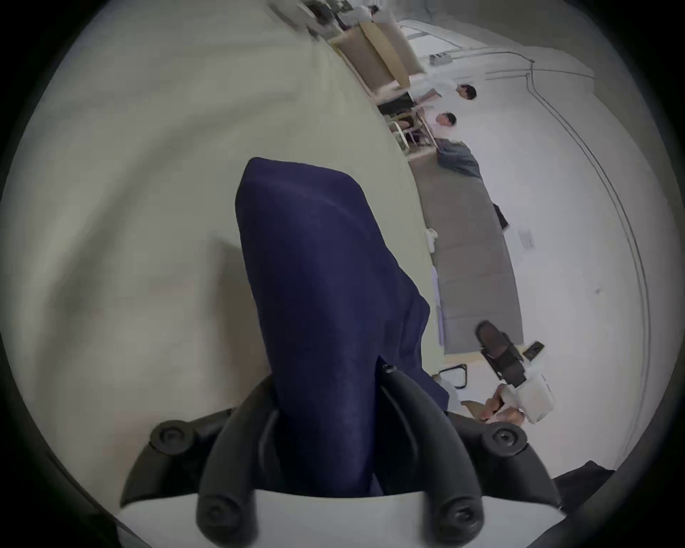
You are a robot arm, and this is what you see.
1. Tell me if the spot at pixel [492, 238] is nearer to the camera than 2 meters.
yes
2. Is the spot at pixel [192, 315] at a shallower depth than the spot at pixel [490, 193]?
yes
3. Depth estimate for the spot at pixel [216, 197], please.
0.095 meters
